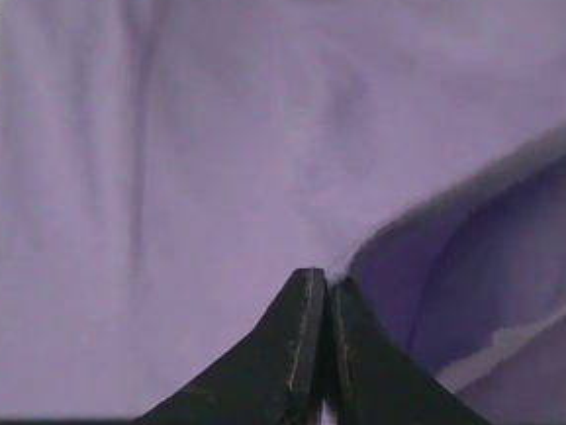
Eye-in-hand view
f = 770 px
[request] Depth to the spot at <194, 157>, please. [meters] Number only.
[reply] 0.262
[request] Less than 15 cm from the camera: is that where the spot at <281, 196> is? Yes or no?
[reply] No
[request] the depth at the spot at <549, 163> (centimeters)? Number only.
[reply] 19.9
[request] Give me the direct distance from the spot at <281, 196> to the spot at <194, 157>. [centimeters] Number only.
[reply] 3.7
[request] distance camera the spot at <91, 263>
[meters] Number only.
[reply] 0.279
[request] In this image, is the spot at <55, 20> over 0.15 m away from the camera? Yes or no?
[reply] Yes
